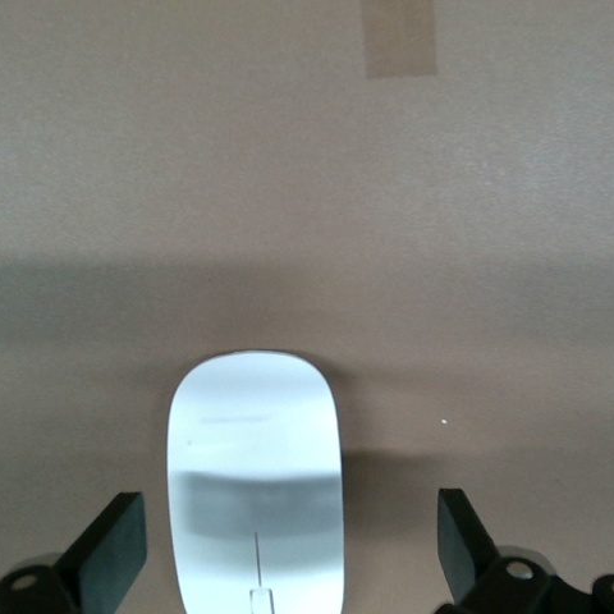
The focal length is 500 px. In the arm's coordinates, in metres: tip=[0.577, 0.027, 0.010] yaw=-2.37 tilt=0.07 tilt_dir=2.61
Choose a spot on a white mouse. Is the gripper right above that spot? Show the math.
White mouse: at (253, 447)
Where the gripper would land: (294, 496)
Gap right in the picture ~ -0.013 m
Gap up in the picture ~ 0.017 m
Picture right, in the arm's axes = (cos(yaw), sin(yaw)) = (cos(-2.37), sin(-2.37)) = (-0.717, -0.697)
Picture up, in the arm's axes = (-sin(yaw), cos(yaw)) = (0.697, -0.717)
Move = gap right * picture right + gap up * picture up = -0.013 * (-0.717, -0.697) + 0.017 * (0.697, -0.717) = (0.021, -0.003) m
New position = tip + move = (0.577, 0.027) + (0.021, -0.003) = (0.598, 0.024) m
Distance to move = sqrt(0.021**2 + (-0.003)**2) = 0.021 m
Lined up (within 0.02 m)? 0.021 >= 0.02, so no
